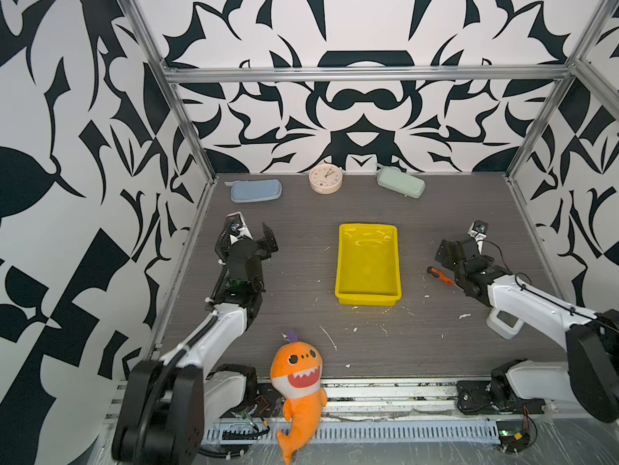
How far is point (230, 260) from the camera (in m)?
0.628
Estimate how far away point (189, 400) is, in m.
0.418
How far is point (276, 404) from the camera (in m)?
0.738
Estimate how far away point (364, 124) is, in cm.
111.4
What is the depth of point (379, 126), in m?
1.121
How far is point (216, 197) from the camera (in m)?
1.187
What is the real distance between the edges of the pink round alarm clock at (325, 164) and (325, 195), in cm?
13.1
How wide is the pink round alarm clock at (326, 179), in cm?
13.1
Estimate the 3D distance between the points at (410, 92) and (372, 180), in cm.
34.6
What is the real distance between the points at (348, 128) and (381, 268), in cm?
50.1
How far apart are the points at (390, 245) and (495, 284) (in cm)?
40.2
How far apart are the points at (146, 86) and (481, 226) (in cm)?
98.2
